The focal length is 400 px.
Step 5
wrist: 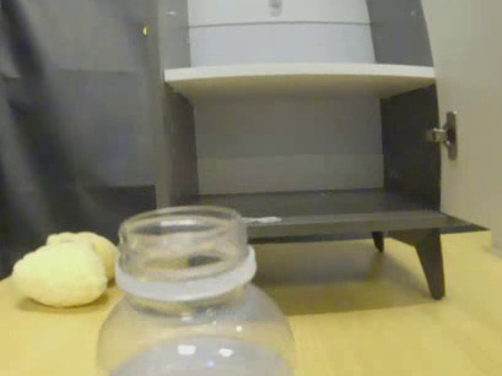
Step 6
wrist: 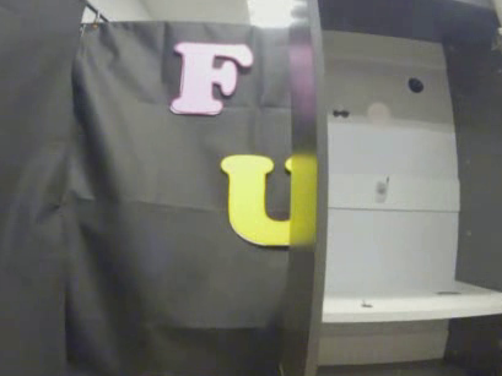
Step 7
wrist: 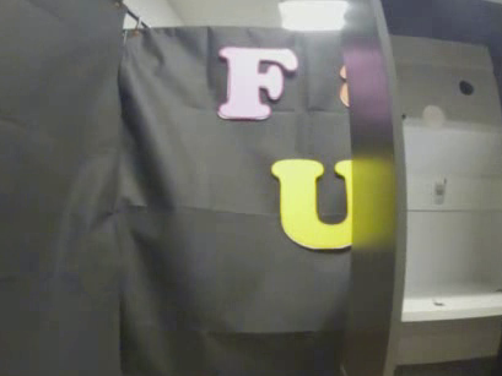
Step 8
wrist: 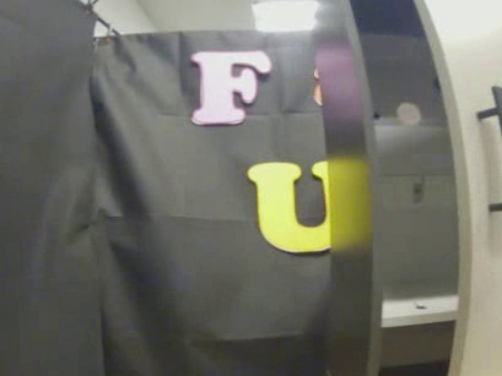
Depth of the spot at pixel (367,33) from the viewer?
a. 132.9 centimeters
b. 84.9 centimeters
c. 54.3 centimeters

b

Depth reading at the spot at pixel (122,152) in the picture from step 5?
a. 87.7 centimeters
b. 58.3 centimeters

a

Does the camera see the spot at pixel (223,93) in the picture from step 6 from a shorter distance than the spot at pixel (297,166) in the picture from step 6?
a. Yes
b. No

b

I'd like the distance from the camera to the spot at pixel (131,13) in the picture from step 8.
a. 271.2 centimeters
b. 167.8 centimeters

a

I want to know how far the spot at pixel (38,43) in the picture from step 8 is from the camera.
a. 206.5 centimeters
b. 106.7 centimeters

b

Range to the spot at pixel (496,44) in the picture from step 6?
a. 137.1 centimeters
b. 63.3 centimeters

b

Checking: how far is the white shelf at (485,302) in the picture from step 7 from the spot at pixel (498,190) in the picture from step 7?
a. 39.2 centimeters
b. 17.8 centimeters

a

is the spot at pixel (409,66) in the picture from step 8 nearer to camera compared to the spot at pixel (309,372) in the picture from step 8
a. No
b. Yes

b

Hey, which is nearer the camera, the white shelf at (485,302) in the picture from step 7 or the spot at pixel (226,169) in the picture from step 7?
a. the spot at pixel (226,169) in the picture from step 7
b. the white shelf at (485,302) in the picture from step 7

b

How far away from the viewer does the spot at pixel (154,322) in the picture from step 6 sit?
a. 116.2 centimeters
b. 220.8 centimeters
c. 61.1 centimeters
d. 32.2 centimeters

a

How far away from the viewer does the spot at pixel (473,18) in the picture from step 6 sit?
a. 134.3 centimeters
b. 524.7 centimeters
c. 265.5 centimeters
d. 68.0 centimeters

d

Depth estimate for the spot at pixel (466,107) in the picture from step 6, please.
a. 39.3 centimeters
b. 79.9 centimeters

b

